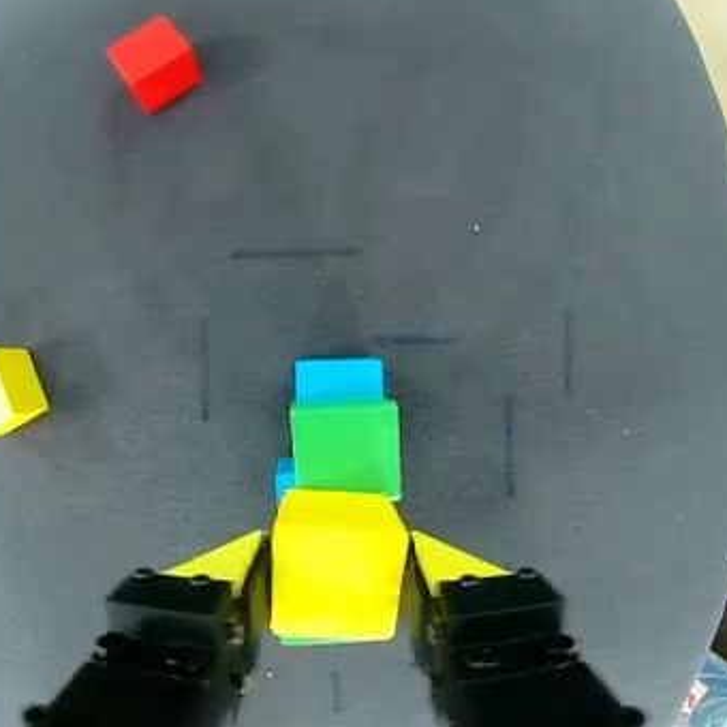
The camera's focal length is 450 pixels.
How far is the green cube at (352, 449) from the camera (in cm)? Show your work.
Real size ≈ 2.9 cm
Opposite edges: (294, 449), (398, 449)
Size in the image = 398 − 294 = 104 px
Depth = focal length × real size / size in the image = 450 × 2.9 / 104 = 12.5 cm
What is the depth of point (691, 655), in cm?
21.4
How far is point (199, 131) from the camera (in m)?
0.17
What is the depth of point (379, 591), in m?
0.09
